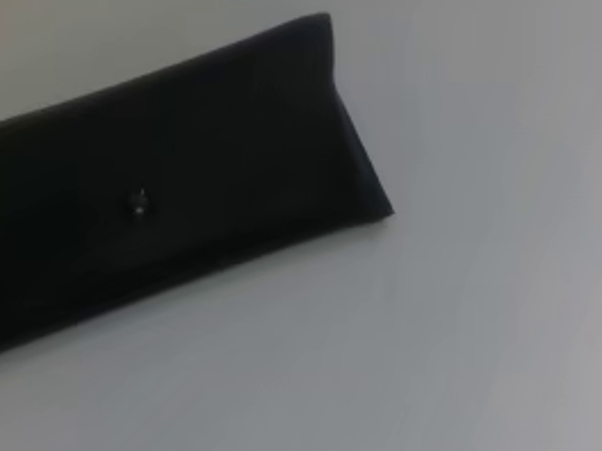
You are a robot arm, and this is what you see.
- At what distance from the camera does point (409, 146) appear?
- approximately 44.5 cm
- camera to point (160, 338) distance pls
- approximately 40.3 cm
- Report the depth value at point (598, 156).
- approximately 44.5 cm
